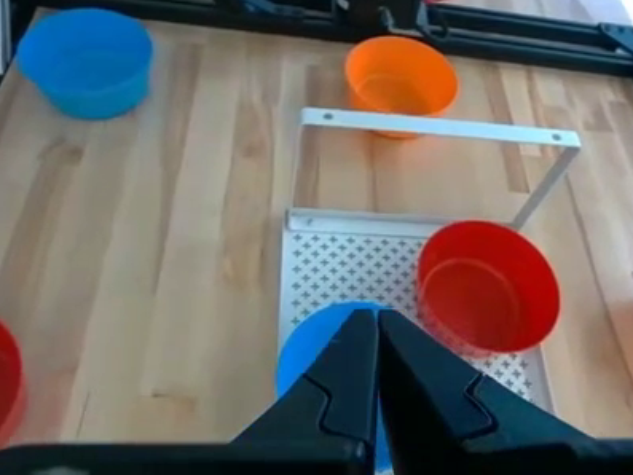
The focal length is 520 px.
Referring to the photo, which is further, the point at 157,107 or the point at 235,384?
the point at 157,107

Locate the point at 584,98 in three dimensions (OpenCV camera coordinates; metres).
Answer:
(0.326, -0.170, 0.619)

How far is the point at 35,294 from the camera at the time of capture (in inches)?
16.29

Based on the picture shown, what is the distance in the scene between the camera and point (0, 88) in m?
0.521

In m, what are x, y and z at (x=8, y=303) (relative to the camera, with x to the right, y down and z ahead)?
(-0.236, 0.051, 0.407)

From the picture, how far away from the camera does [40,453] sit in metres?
0.035

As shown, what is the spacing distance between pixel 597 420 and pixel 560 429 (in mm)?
421

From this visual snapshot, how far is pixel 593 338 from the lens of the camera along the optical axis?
0.447 metres

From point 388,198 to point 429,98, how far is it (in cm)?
13.7

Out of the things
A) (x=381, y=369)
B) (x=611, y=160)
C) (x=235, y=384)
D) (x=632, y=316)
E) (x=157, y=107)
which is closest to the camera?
(x=381, y=369)

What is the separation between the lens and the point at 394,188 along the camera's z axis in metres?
0.511

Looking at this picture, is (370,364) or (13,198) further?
(13,198)

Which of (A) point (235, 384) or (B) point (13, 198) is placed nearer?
(A) point (235, 384)

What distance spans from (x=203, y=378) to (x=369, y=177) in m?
0.247

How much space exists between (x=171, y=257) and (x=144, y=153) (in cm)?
11.7

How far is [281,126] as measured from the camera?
53.7 centimetres

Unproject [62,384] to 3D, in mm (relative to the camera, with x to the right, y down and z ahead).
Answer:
(-183, 107, 379)

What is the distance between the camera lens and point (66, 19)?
51.6 centimetres

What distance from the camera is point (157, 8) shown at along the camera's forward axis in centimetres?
59.2

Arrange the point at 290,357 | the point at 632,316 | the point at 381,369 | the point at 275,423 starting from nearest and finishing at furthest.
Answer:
the point at 275,423 < the point at 381,369 < the point at 290,357 < the point at 632,316

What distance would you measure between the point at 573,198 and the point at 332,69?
0.297 metres

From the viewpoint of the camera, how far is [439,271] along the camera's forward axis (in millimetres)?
458

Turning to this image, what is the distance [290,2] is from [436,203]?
31.0 centimetres
